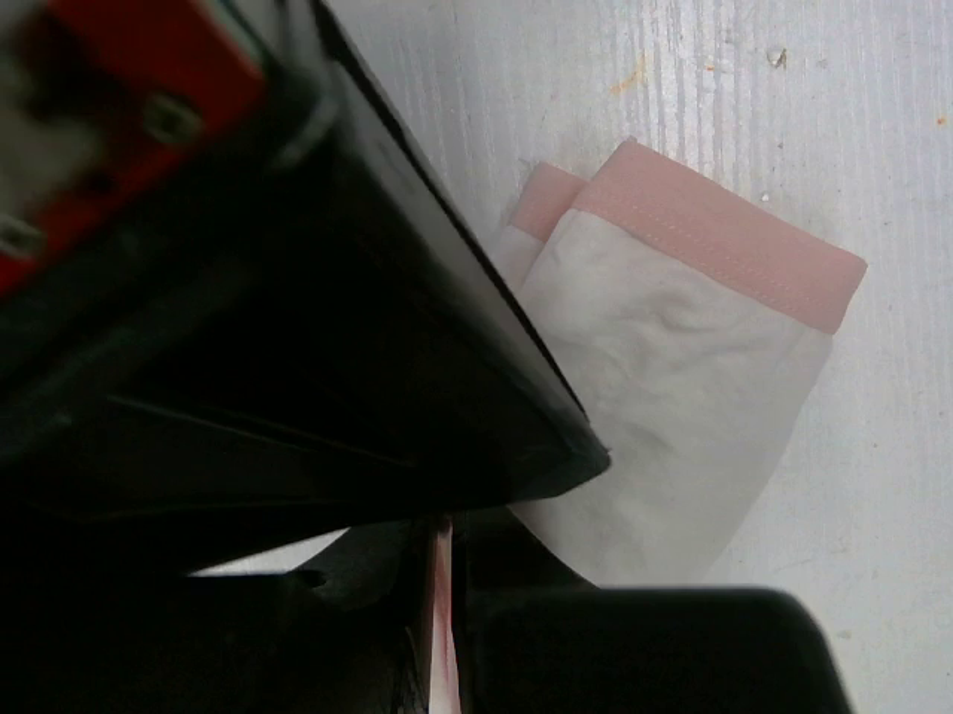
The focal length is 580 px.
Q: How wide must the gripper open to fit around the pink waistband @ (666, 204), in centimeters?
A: 1.9 cm
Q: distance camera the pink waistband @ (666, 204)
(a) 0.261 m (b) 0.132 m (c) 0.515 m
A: (b) 0.132 m
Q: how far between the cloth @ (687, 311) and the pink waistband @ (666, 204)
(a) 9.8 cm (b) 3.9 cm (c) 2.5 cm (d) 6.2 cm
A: (c) 2.5 cm
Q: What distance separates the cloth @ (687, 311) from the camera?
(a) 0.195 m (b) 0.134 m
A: (b) 0.134 m
